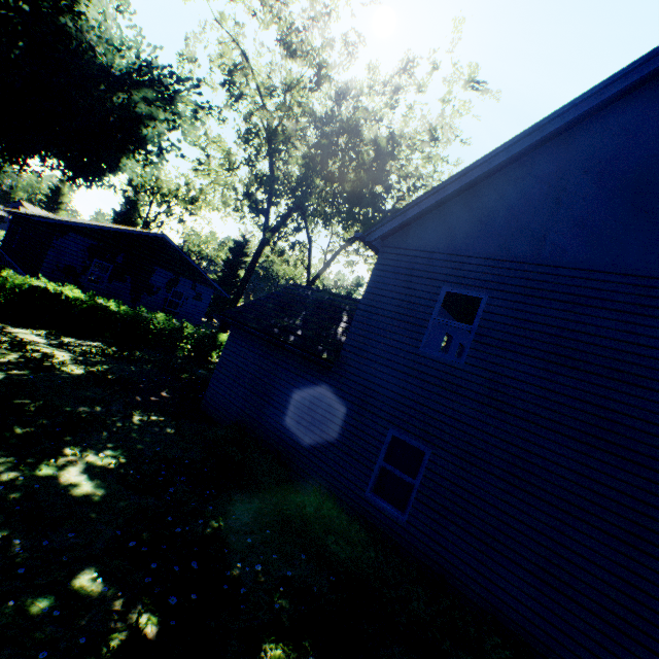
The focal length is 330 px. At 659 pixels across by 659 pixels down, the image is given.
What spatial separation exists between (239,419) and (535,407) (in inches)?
322

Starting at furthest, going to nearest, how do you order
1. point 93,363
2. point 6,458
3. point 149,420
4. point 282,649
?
point 93,363 → point 149,420 → point 6,458 → point 282,649

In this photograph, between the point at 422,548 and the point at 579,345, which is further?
the point at 422,548

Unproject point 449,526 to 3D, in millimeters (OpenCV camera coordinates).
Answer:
(2311, 3799, 6348)

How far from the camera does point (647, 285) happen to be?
5555mm

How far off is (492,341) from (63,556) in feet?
25.5

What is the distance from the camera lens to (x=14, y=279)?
13758 mm

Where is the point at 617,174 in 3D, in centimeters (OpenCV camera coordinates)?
(543, -292, 622)

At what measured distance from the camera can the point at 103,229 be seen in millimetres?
19469

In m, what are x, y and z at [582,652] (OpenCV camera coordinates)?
(3.77, 4.81, 4.91)

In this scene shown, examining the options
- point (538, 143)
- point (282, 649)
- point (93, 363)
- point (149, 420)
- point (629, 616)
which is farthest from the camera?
point (93, 363)

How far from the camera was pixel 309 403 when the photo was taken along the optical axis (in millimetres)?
9086

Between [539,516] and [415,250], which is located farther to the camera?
[415,250]

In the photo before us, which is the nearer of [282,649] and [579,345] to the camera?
[282,649]

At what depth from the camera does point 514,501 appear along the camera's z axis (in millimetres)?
5855

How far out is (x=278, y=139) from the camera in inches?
944

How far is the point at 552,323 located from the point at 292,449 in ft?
22.3

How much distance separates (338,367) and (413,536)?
4123 mm

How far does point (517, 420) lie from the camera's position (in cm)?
614

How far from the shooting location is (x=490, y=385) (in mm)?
6559

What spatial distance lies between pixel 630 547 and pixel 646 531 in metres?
0.32

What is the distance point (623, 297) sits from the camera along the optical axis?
5.70 m

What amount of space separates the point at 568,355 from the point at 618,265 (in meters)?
1.81
